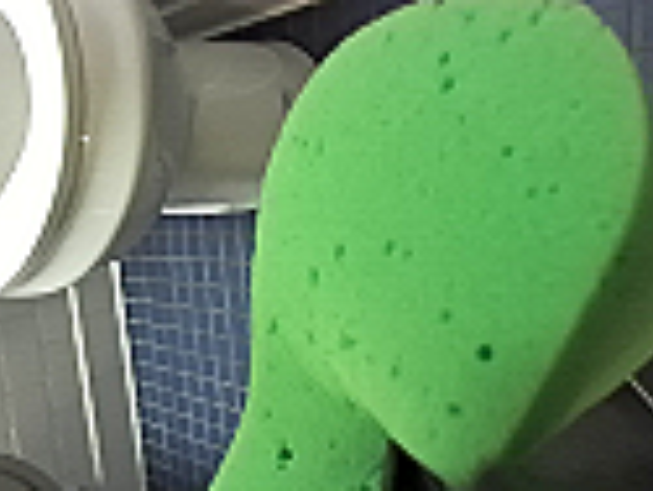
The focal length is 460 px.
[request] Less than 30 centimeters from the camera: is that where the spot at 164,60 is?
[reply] Nope.
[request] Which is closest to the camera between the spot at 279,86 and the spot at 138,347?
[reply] The spot at 279,86.
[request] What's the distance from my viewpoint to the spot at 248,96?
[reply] Roughly 61.1 centimeters.
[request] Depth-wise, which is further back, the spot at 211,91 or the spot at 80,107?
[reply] The spot at 211,91.
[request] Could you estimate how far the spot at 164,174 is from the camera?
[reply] Roughly 45.8 centimeters.
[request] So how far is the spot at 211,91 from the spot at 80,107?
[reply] Roughly 23.4 centimeters.
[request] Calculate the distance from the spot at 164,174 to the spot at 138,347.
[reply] Roughly 80.4 centimeters.
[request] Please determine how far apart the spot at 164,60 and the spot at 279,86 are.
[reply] Roughly 26.0 centimeters.
